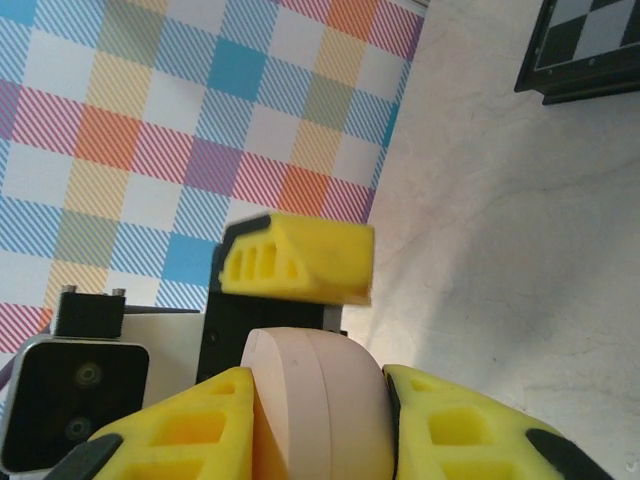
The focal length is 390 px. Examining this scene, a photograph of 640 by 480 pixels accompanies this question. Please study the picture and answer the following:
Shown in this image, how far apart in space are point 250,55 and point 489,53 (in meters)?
0.39

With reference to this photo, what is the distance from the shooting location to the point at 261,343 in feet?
0.29

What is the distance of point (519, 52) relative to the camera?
0.46 meters

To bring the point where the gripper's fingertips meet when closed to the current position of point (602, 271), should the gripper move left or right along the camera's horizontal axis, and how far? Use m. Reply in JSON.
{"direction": "right", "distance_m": 0.232}

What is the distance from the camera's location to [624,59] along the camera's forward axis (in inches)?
11.63

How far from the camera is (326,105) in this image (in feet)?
2.43

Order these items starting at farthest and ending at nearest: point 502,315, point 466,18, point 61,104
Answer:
point 61,104
point 466,18
point 502,315

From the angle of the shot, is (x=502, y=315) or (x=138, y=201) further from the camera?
(x=138, y=201)

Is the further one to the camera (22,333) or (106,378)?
(22,333)

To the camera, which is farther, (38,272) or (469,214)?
(38,272)

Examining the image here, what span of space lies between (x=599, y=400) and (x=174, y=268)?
0.63 metres

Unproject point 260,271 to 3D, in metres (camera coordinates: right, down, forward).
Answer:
(-0.017, 0.009, 0.121)

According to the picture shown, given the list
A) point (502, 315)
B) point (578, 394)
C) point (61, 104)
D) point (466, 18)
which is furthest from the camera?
point (61, 104)

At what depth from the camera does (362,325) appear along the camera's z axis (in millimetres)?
671

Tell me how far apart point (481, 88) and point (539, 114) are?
120mm

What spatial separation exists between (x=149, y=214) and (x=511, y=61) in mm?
592

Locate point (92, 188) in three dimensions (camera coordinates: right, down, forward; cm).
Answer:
(-37.2, -8.8, 65.1)

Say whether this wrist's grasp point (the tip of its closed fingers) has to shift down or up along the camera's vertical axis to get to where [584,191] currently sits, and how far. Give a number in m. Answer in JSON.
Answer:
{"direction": "up", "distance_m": 0.079}

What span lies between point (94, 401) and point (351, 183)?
2.245 ft

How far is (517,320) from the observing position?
382mm

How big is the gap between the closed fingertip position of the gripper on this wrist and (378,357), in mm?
536

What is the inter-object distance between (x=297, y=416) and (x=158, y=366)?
113 mm

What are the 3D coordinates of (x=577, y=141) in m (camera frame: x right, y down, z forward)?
(0.244, -0.093, 0.363)

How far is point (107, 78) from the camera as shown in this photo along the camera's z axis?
0.63m

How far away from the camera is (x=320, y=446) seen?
70mm

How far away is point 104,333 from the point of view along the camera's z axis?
0.498 ft

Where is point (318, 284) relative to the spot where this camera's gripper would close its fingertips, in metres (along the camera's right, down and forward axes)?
(-0.001, -0.024, 0.005)
